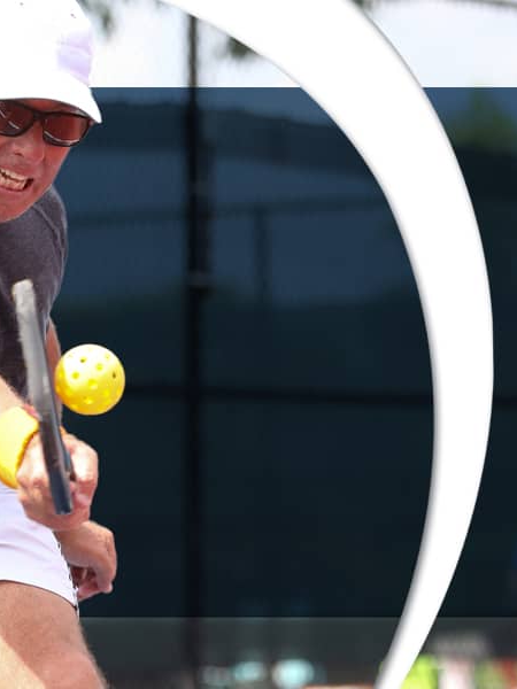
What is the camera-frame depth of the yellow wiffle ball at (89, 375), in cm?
430.5
